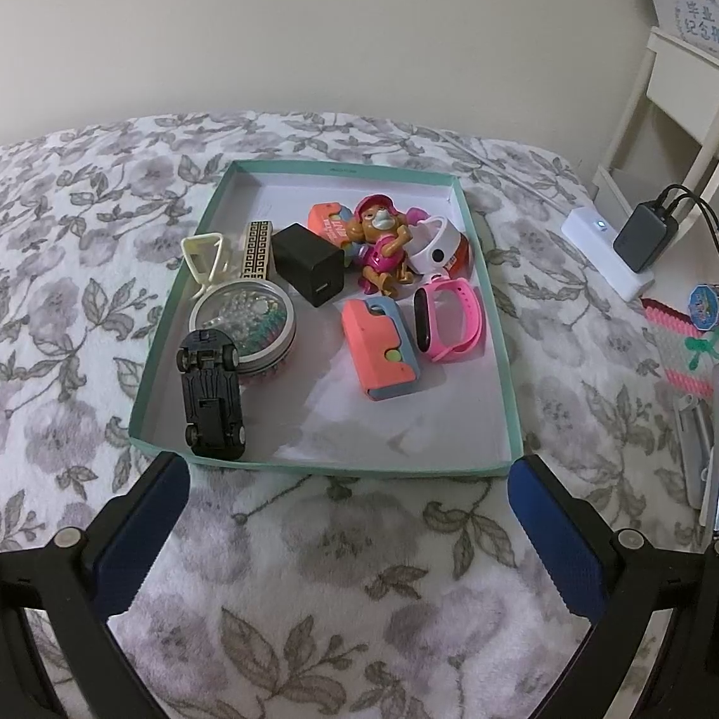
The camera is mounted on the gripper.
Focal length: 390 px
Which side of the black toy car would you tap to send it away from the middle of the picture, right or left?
right

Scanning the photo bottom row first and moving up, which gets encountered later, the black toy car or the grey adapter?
the grey adapter

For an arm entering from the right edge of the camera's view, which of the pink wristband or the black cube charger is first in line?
the pink wristband

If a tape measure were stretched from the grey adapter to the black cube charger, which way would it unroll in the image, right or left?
left

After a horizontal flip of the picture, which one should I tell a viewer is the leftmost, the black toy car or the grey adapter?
the grey adapter

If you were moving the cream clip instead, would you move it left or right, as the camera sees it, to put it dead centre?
right

